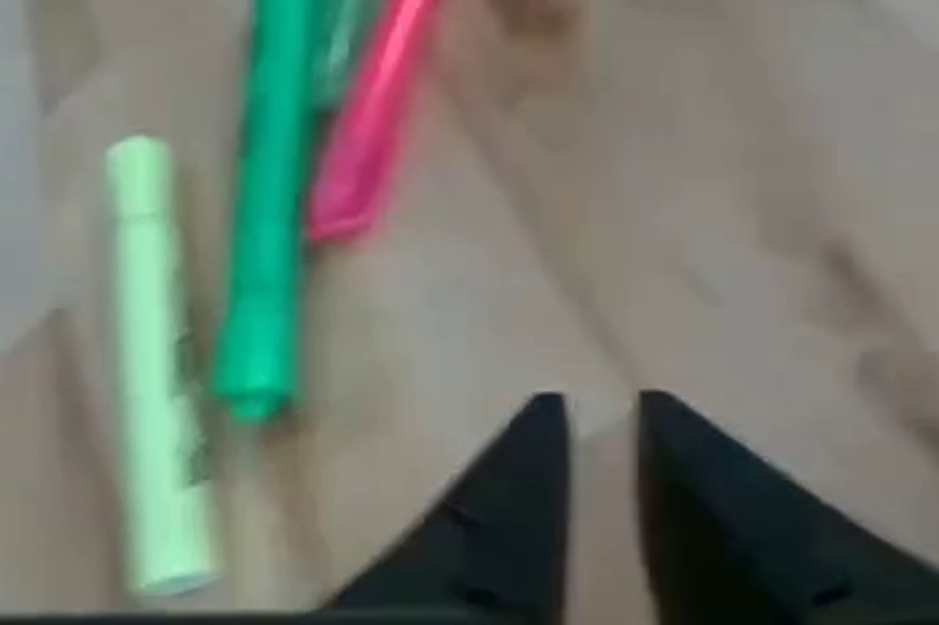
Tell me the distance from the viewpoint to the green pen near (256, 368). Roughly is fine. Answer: 19 cm
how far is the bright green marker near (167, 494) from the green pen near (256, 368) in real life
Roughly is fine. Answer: 3 cm
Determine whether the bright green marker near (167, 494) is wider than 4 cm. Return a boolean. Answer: false
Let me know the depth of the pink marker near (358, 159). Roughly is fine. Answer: 21 cm
